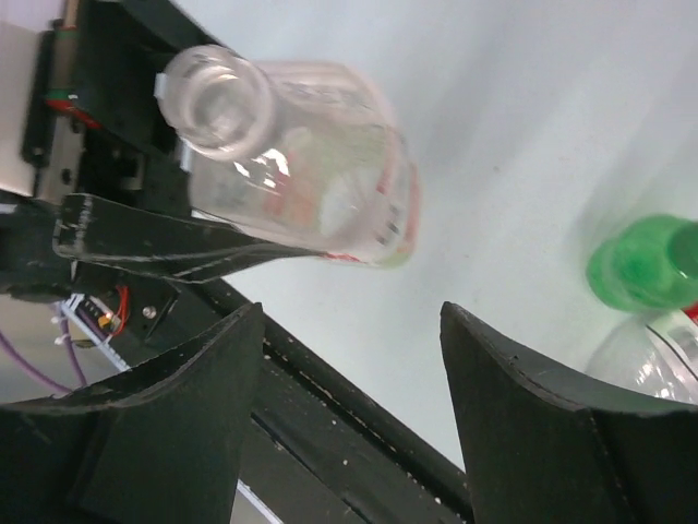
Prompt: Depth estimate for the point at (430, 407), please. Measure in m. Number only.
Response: 0.393

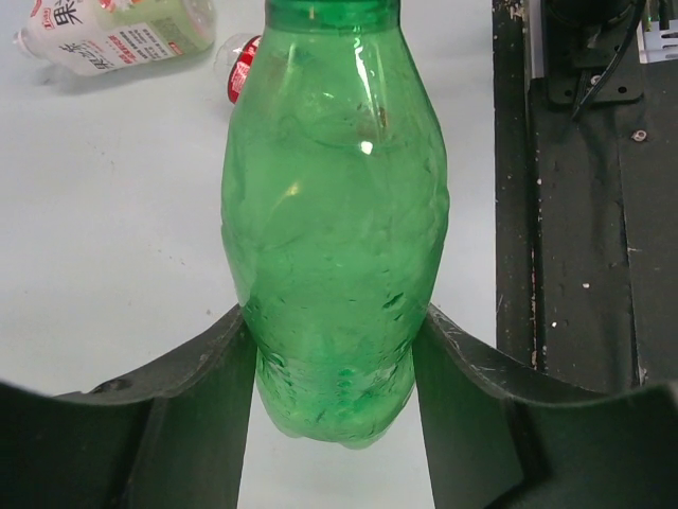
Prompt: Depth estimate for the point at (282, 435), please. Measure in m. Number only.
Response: 0.331

